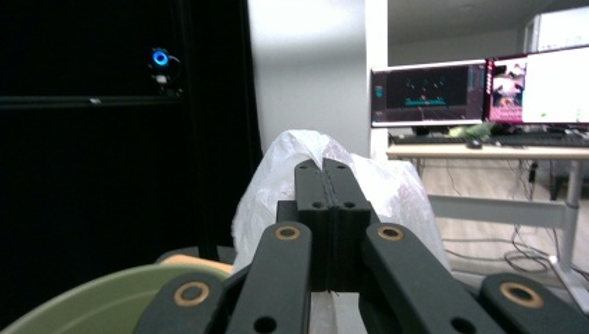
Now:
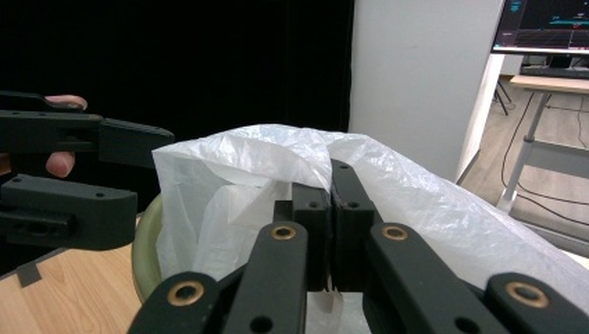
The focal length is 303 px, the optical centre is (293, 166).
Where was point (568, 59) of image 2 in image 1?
[426, 129]
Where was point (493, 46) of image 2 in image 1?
[372, 123]
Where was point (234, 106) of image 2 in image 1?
[145, 202]
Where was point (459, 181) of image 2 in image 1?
hidden
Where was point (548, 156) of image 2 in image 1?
[434, 206]
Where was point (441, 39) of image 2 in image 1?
[331, 121]
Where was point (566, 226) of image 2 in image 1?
[464, 264]
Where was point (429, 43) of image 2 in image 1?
[323, 124]
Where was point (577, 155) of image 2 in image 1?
[454, 202]
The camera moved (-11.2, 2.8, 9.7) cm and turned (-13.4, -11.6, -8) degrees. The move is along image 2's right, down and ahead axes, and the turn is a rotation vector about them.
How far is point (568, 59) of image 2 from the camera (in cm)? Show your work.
Match in image 1: (426, 129)
Lens distortion: small
Without the rotation = (426, 129) rotated by (13.4, 11.6, 8) degrees = (528, 72)
Disparity in x = 528 - 568 = -40 px
Pixels from centre = 528 - 293 = 235 px
Depth = (focal length * move right - pixels from centre * move ahead) / disparity = (303 * (-11.2) - 235 * 9.7) / (-40) = (-3393.6 - 2279.5) / (-40) = -5673.1 / (-40) = 141.8 cm
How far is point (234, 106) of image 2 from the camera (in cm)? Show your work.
Match in image 1: (145, 202)
Lens distortion: small
Without the rotation = (145, 202) rotated by (13.4, 11.6, 8) degrees = (216, 115)
Disparity in x = 216 - 234 = -18 px
Pixels from centre = 216 - 293 = -77 px
Depth = (focal length * move right - pixels from centre * move ahead) / disparity = (303 * (-11.2) - (-77) * 9.7) / (-18) = (-3393.6 - (-746.9)) / (-18) = -2646.7 / (-18) = 147.0 cm
